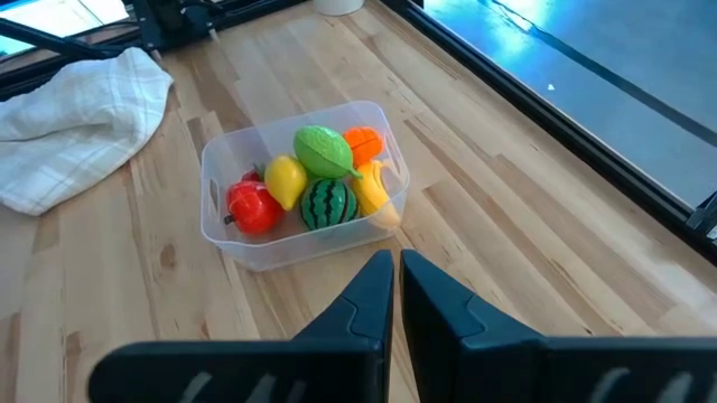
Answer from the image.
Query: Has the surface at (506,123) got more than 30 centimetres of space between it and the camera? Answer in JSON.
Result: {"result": true}
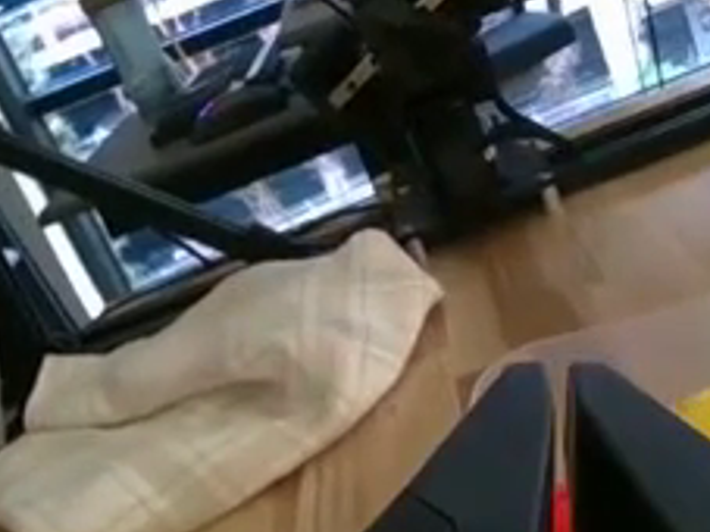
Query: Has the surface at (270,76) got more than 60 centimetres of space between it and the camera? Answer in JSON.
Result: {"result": true}
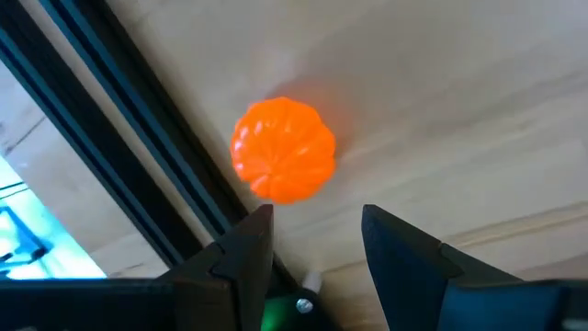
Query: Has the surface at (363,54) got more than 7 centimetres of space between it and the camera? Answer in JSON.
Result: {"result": true}
